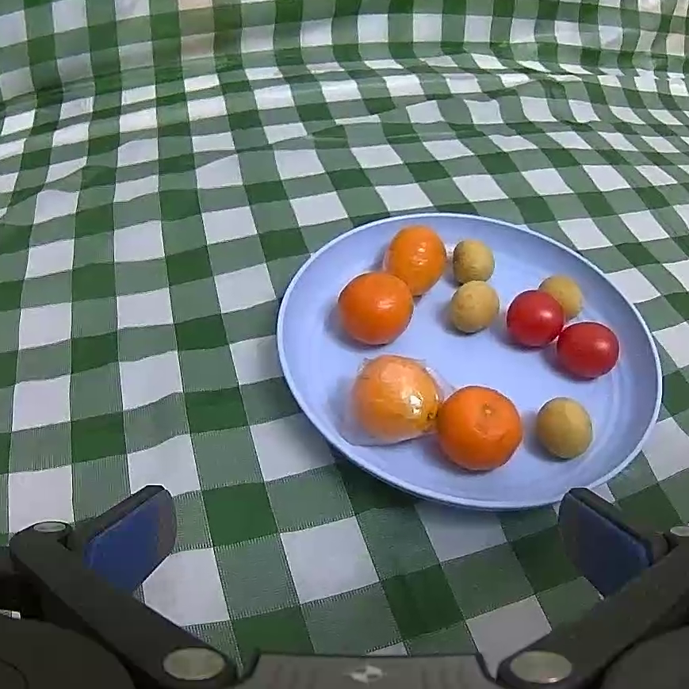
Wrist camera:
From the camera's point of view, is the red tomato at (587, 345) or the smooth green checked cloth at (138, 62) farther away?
the smooth green checked cloth

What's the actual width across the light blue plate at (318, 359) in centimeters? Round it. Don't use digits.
twenty centimetres

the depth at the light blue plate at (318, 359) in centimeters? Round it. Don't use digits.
thirty centimetres

